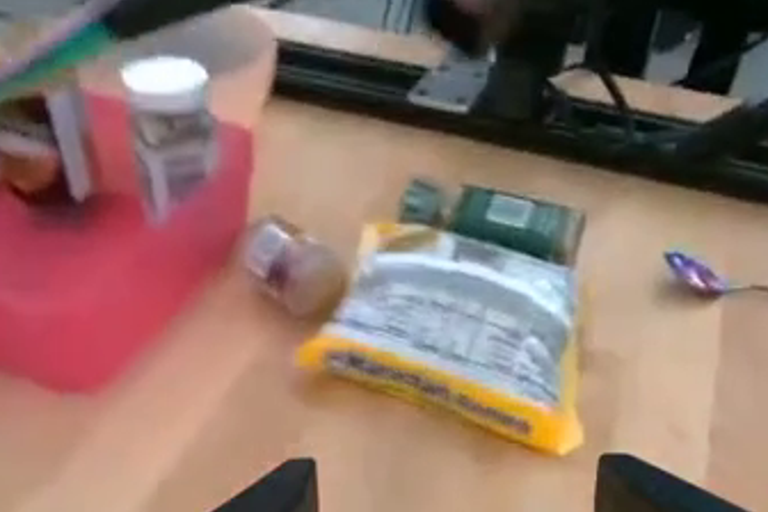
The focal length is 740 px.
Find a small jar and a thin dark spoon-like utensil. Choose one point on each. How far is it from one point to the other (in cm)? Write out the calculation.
Small jar: pixel (165, 81), depth ≈ 39.4 cm
Thin dark spoon-like utensil: pixel (693, 275), depth ≈ 45.0 cm
Difference in the image plane ≈ 32.1 cm
Depth difference = 45.0 − 39.4 = 5.6 cm
Straight-line distance = √(difference in the image plane² + depth difference²) = √(32.1² + 5.6²) = 32.6 cm
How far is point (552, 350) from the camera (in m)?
0.365
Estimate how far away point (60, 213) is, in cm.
47.0
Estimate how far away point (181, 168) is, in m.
0.415
